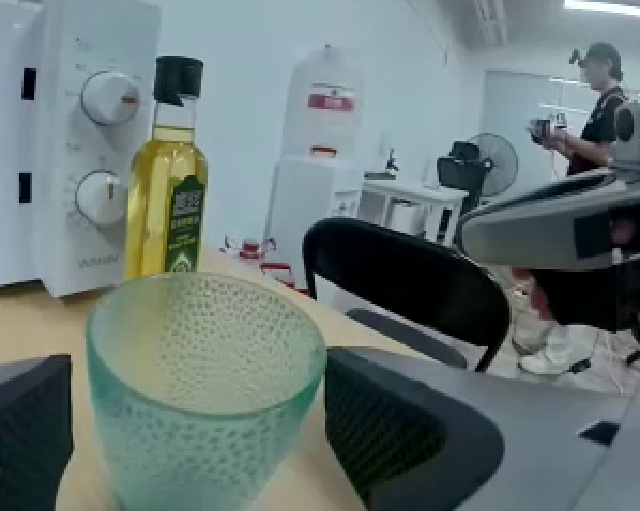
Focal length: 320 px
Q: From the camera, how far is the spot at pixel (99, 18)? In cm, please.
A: 14.2
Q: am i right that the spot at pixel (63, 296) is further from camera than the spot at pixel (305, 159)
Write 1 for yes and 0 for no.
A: 0
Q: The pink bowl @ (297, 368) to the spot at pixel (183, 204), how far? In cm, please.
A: Can't see any pink bowl.
